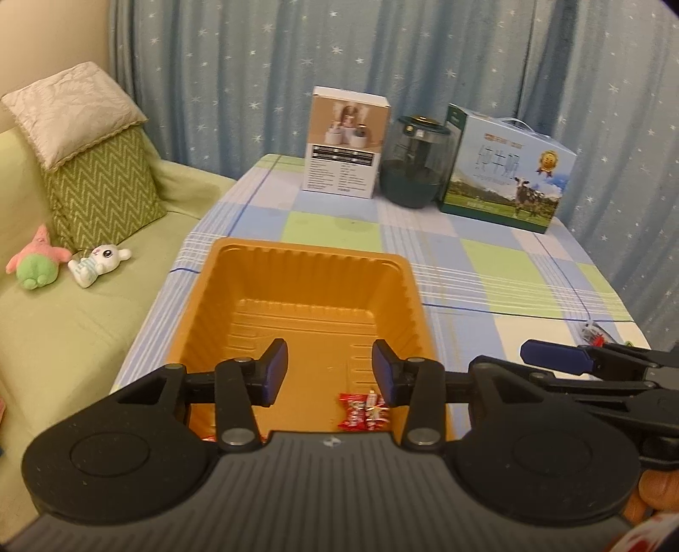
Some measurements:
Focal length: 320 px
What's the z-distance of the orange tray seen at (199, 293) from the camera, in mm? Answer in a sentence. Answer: Its depth is about 267 mm.
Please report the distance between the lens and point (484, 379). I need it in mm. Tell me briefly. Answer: Looks like 83 mm.
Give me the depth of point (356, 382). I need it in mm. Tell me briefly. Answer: Roughly 293 mm from the viewpoint.
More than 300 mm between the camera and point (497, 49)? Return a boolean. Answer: true
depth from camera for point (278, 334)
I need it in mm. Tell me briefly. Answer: About 327 mm from the camera.
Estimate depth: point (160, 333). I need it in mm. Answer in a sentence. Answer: The depth is 302 mm.
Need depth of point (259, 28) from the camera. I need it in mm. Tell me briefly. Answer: 733 mm.
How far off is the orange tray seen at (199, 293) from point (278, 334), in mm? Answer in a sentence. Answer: It's about 99 mm.
